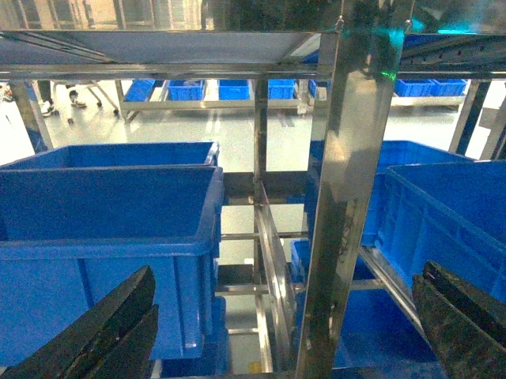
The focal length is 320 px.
From where the picture was taken, the blue box seen at [445, 208] is about 43.0 cm away.
Aligning the TCP with the blue box seen at [445, 208] requires a shift to the right.
